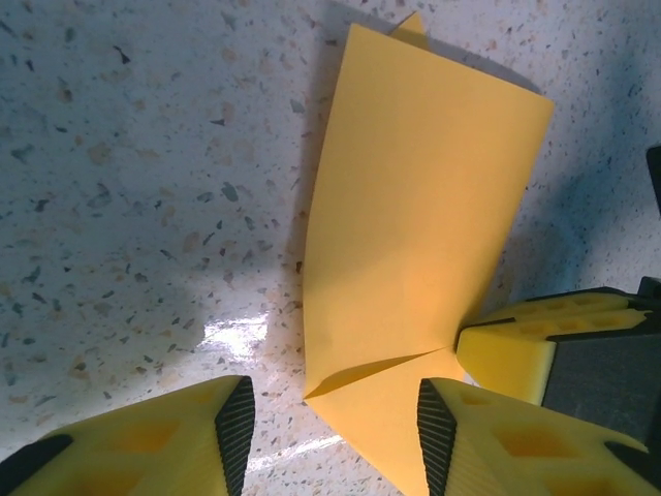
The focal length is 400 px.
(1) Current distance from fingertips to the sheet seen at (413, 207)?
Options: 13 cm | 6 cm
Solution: 6 cm
